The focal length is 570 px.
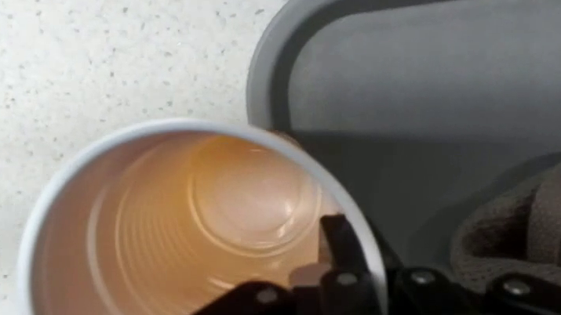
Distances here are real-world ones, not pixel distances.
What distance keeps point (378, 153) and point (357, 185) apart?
2.0 centimetres

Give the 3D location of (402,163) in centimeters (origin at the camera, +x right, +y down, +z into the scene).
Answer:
(6.2, 0.3, 30.1)

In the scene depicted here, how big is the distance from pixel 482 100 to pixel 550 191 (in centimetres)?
5.6

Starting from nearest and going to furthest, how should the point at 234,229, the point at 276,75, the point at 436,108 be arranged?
the point at 234,229 < the point at 276,75 < the point at 436,108

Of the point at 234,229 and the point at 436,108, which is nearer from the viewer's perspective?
the point at 234,229

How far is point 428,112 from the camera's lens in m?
0.29

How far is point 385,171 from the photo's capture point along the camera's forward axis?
301 mm

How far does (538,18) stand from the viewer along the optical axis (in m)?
0.28

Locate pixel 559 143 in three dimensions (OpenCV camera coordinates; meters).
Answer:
(0.142, -0.006, 0.302)

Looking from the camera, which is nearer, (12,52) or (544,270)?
(544,270)

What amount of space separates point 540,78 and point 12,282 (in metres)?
0.30

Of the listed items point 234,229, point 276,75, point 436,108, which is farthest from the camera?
point 436,108

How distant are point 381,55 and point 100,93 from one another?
140 mm

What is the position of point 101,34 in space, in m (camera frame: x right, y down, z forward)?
(-0.087, -0.059, 0.277)

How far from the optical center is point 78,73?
281 mm

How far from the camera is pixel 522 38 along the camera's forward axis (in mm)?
286

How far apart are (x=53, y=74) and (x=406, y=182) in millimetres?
187

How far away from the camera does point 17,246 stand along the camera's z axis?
30.5cm

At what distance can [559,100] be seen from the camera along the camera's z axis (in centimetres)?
29.6

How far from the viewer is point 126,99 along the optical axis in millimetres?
286

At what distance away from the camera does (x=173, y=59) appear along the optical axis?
0.28 m

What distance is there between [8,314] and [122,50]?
0.17 metres

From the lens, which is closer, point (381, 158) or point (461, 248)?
point (461, 248)
